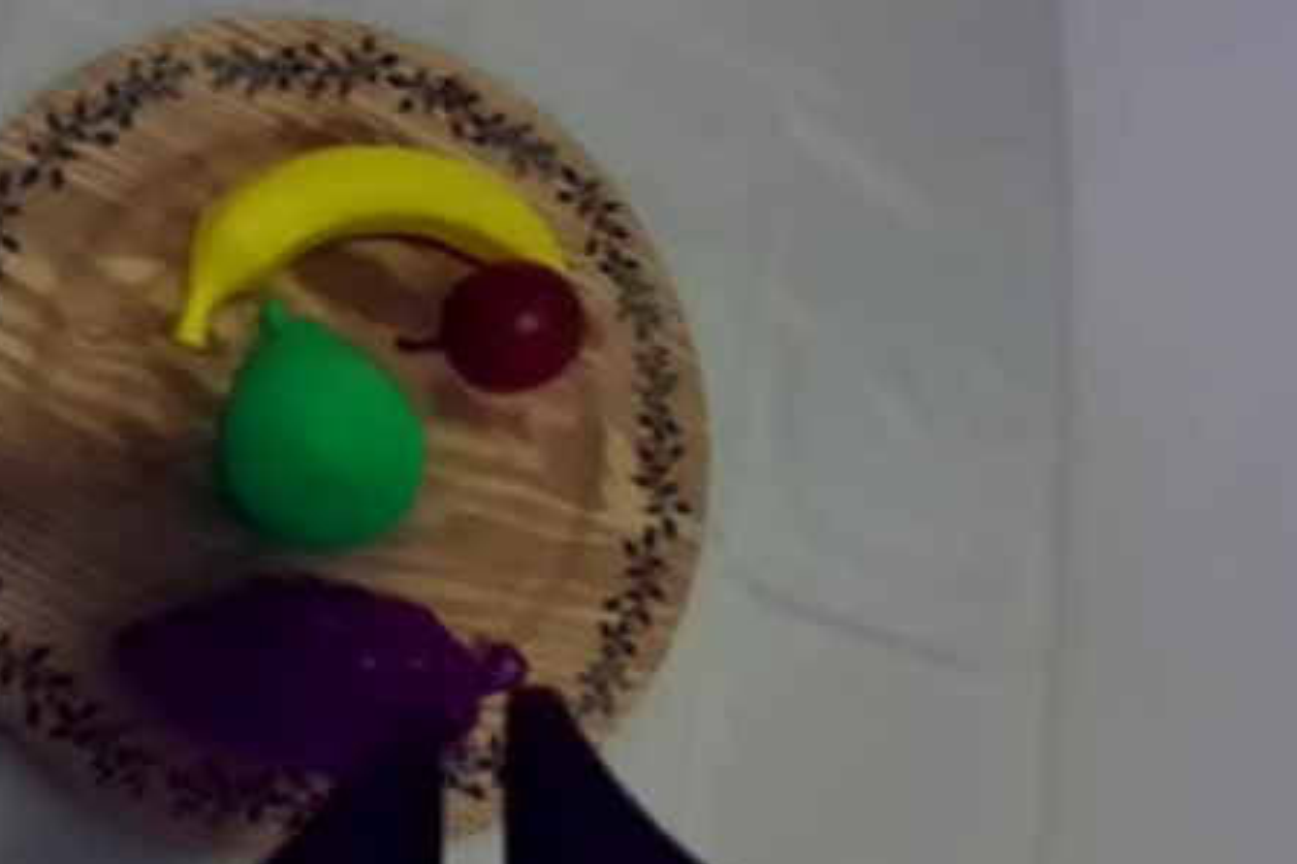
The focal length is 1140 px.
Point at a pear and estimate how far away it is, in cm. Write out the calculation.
Location: (318, 426)
Opposite edges: (282, 546), (361, 352)
Span in pixels = sqrt((361 - 282)^2 + (546 - 352)^2) = 209 px
Actual span ≈ 6.5 cm
Depth = focal length * actual span / span in pixels = 1140 * 6.5 / 209 = 35.5 cm
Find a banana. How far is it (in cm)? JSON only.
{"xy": [338, 193], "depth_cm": 37.1}
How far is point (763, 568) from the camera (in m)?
0.461
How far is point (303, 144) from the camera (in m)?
0.395
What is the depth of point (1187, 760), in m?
0.460
